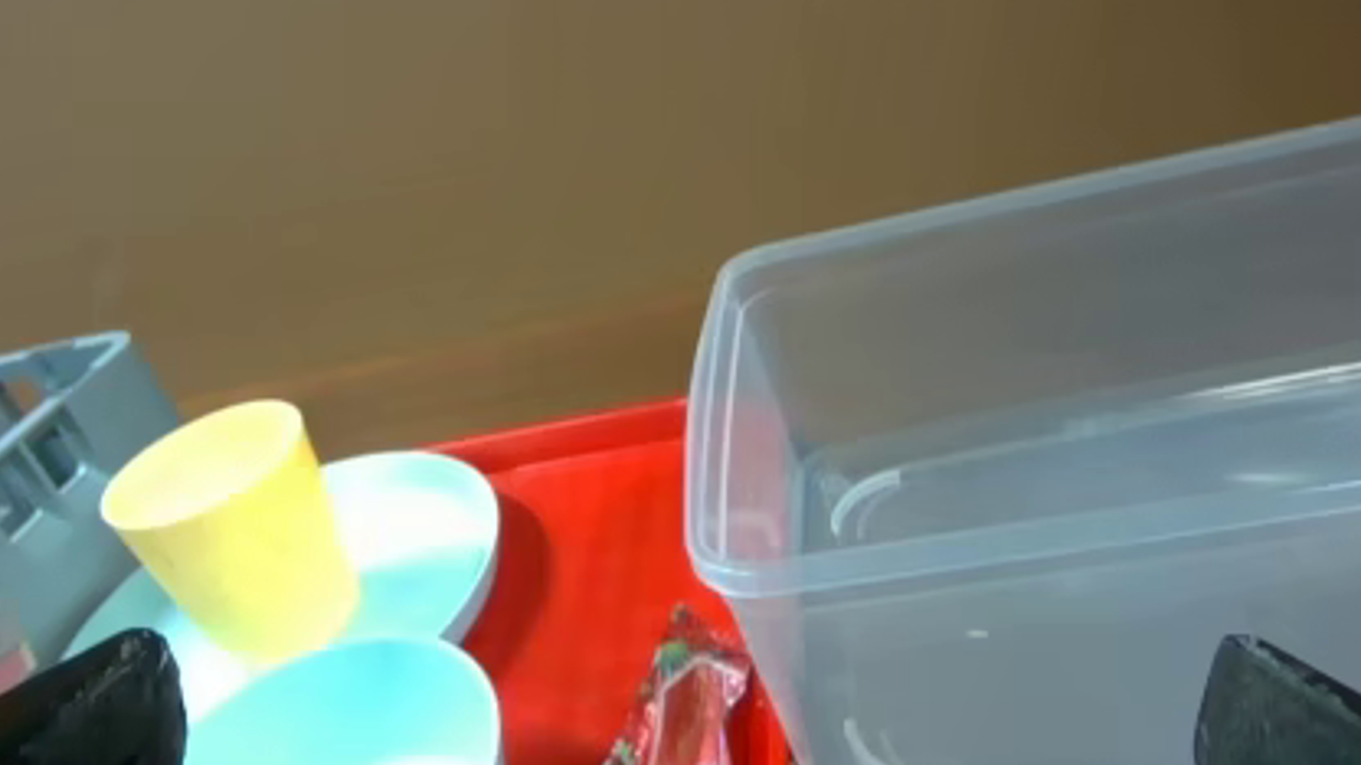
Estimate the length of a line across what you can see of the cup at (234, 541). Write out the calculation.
Physical span ≈ 6.5 cm
Opposite edges: (151, 572), (330, 507)
Apparent span = √((330 − 151)² + (572 − 507)²) = 190 px
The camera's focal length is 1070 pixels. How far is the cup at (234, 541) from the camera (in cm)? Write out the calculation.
Depth = focal length × physical span / apparent span = 1070 × 6.5 / 190 = 36.6 cm
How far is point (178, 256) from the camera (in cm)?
65.7
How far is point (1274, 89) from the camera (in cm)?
56.4
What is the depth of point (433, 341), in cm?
66.6
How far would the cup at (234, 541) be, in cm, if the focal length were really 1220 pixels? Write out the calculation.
Depth = focal length × physical span / apparent span = 1220 × 6.5 / 190 = 41.7 cm
